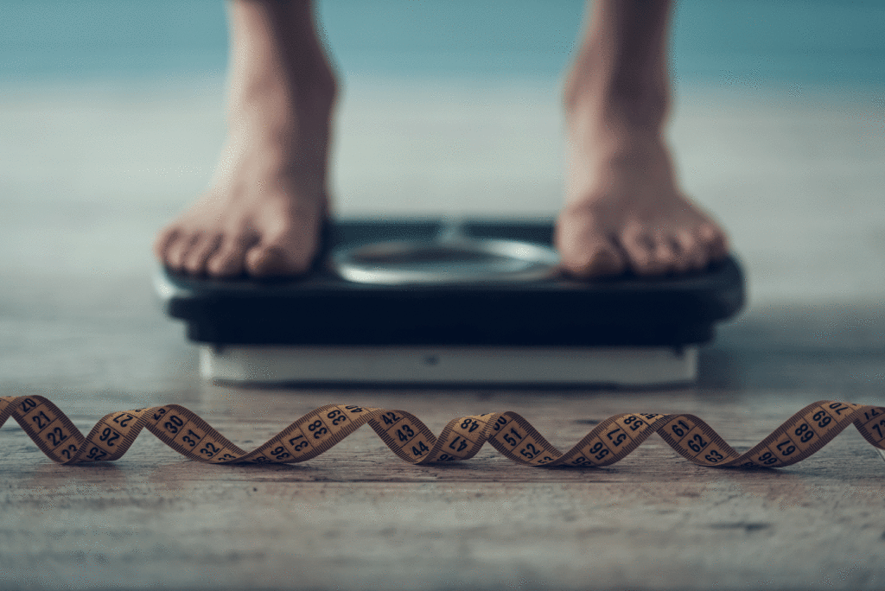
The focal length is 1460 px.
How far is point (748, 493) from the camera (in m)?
0.583
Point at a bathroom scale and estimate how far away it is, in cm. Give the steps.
Location: (452, 312)
Opposite edges: (164, 308), (735, 312)
Size in the image = sqrt((735 - 164)**2 + (312 - 308)**2) = 571 px
True size ~ 27.5 cm
Distance from the camera = focal length * true size / size in the image = 1460 * 27.5 / 571 = 70.3 cm
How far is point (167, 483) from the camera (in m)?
0.591
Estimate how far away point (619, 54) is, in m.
0.814
